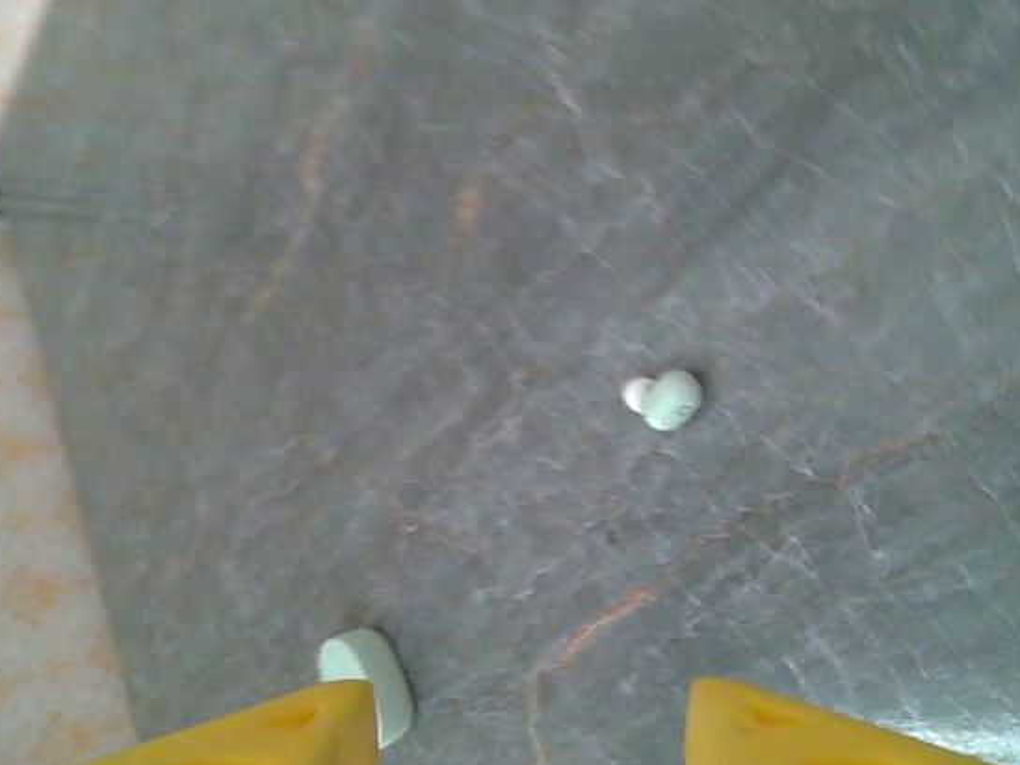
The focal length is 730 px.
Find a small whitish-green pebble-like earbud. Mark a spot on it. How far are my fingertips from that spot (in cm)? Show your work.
Where the fingertips would meet: pixel (532, 712), depth ≈ 9.3 cm
Small whitish-green pebble-like earbud: pixel (667, 400), depth ≈ 23.5 cm
Forward = object depth − fingertip depth = 23.5 − 9.3 = 14.2 cm
Right of the fingertips ≈ 4.4 cm
Down from the fingertips ≈ -4.8 cm
Straight-line distance = √(forward² + right² + down²) = √(14.2² + 4.4² + (-4.8)²) = 15.6 cm
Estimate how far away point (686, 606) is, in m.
0.26
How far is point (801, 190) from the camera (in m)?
0.21
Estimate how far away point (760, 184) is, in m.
0.22
